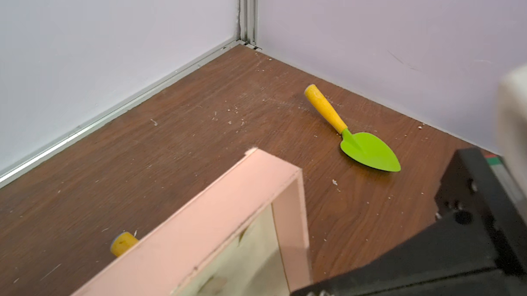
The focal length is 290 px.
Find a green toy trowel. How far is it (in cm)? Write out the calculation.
Location: (363, 146)
Edge pixels: (311, 103), (393, 171)
Apparent span = √((393 - 311)² + (171 - 103)²) = 107 px
Real span ≈ 17.4 cm
Distance = focal length × real span / apparent span = 290 × 17.4 / 107 = 47.2 cm
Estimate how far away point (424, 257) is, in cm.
10.7
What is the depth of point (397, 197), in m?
0.418
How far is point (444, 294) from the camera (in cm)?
9.8
